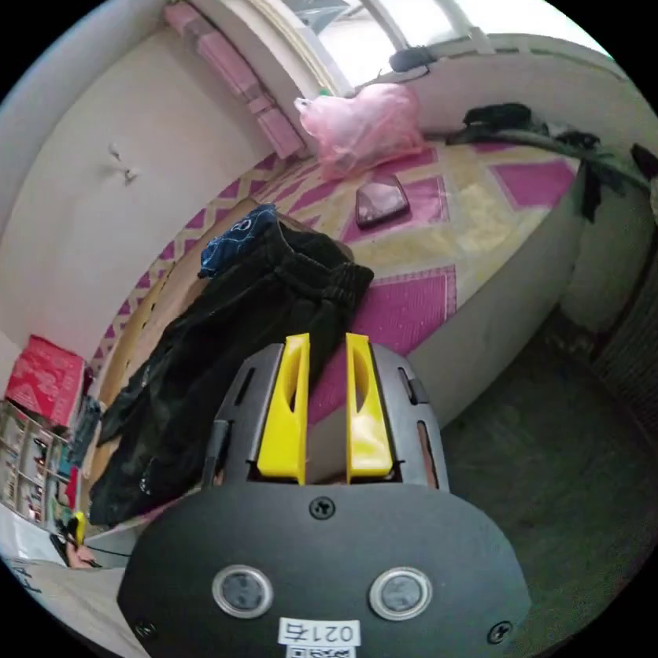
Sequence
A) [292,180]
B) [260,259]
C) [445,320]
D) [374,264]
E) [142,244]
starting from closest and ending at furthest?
[445,320]
[374,264]
[260,259]
[292,180]
[142,244]

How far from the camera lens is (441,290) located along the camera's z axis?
0.407 meters

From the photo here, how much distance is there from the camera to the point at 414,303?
0.423 m

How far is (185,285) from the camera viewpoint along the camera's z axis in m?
1.583

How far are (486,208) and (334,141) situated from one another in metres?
0.983

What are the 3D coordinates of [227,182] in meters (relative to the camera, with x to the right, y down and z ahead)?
(-1.618, -2.351, 2.921)

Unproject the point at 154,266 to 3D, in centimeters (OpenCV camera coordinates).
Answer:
(-295.8, -108.8, 304.2)

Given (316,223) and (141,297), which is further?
(141,297)

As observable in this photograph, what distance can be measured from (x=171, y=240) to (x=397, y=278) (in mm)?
3954

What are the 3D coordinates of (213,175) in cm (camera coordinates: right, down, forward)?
(-180.6, -242.1, 277.5)

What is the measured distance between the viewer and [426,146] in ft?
2.894

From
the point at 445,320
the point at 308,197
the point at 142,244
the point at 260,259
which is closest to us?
the point at 445,320

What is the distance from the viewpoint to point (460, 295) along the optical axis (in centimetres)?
37.8

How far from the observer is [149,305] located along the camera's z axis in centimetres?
226.1

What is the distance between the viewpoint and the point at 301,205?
1156mm

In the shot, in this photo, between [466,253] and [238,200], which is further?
[238,200]

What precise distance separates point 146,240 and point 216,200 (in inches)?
52.88

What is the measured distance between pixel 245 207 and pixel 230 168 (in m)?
1.358

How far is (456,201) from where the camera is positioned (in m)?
0.530

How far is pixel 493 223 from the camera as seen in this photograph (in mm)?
424

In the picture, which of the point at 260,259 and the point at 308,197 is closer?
the point at 260,259

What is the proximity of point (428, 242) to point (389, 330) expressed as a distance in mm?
256

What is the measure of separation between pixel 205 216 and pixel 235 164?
0.962 metres
